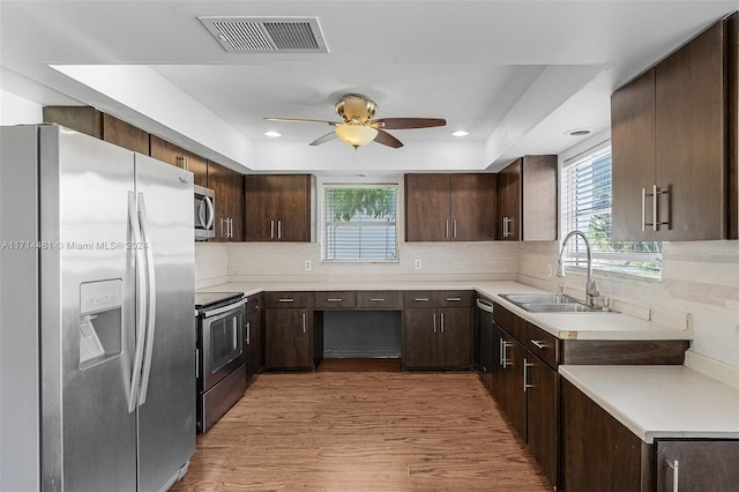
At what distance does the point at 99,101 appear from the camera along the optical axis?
2.32m

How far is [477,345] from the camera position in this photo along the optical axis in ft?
14.3

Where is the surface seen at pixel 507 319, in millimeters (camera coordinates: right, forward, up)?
(996, 3199, -529)

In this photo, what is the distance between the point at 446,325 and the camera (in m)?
4.43

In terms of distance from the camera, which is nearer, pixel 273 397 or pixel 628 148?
pixel 628 148

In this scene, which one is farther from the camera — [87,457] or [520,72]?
[520,72]

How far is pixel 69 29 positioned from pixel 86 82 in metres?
0.54

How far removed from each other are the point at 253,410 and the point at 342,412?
71cm

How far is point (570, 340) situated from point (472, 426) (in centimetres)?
138

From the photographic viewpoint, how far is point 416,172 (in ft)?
15.5

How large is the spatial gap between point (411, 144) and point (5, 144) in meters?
3.53

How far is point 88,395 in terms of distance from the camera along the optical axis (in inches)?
67.2

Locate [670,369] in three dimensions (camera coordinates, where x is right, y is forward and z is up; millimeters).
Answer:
(1355, 1998, -554)

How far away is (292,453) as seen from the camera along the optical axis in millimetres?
2814

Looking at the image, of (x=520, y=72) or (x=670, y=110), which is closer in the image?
(x=670, y=110)

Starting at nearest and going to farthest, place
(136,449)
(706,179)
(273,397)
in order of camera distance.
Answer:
(706,179)
(136,449)
(273,397)

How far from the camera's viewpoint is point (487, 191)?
477 cm

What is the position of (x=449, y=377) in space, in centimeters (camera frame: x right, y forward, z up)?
(78, 429, -127)

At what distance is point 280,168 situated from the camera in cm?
459

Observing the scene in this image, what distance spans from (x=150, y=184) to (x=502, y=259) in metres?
3.94

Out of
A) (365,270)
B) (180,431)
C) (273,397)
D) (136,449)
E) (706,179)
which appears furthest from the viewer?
(365,270)

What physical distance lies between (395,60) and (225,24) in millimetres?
678

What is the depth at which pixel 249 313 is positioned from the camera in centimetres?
407
